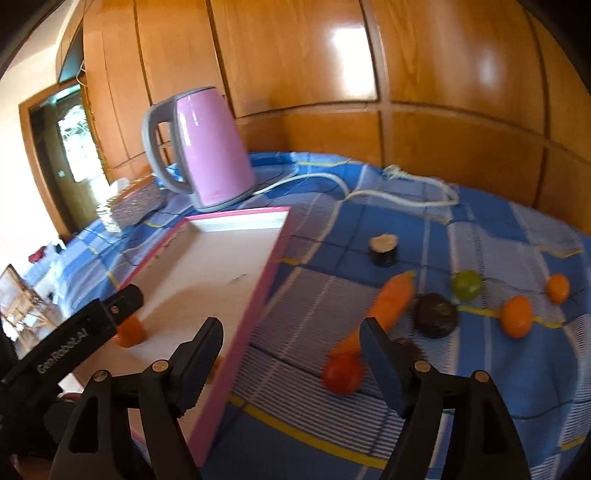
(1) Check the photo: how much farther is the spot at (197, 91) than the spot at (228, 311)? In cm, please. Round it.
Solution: Something like 8 centimetres.
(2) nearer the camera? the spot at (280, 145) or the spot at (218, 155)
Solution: The spot at (218, 155) is nearer the lens.
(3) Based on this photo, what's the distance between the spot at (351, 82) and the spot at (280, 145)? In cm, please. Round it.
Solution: roughly 24 centimetres
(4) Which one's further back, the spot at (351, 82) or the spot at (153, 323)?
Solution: The spot at (351, 82) is the more distant one.
